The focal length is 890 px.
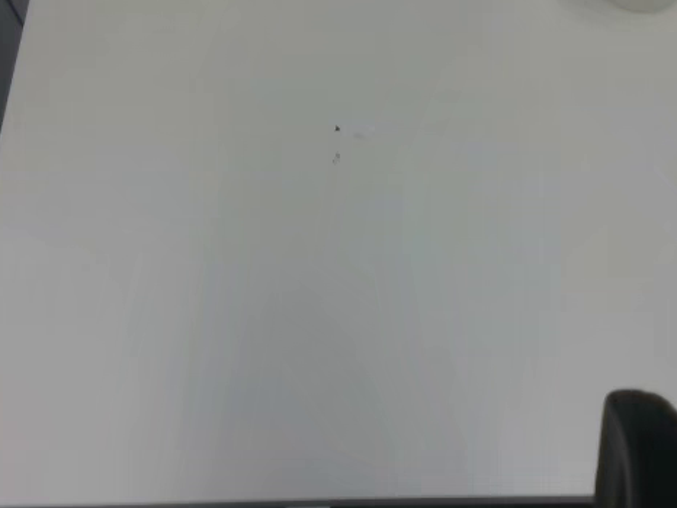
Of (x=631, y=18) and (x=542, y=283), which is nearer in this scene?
(x=542, y=283)

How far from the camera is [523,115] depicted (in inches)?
22.14

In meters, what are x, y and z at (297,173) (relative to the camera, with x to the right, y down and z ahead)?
(-0.026, -0.050, 0.554)

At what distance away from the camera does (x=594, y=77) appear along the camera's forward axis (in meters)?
0.572

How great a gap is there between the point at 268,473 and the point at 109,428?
90 mm

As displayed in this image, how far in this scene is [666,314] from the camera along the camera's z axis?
492mm

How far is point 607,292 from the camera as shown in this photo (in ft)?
1.644

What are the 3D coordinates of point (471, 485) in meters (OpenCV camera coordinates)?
(0.068, 0.119, 0.455)

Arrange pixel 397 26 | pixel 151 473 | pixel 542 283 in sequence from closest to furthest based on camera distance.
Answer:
pixel 151 473, pixel 542 283, pixel 397 26

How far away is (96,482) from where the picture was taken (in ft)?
1.546

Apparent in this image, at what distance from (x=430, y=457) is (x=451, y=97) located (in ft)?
0.775

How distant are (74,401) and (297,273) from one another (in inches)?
5.49

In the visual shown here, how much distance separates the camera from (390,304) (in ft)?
1.666

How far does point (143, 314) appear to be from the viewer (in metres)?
0.516

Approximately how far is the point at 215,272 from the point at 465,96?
0.196m

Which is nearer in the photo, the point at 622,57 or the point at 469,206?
the point at 469,206

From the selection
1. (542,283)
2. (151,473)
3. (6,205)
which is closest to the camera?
(151,473)

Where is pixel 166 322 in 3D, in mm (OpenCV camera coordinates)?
(-98, 39, 513)

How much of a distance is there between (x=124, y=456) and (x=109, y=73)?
0.261 m

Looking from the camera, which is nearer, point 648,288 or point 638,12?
point 648,288

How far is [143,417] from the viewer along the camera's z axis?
48.7 centimetres

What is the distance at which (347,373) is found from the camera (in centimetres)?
48.9

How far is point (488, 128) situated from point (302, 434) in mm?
226
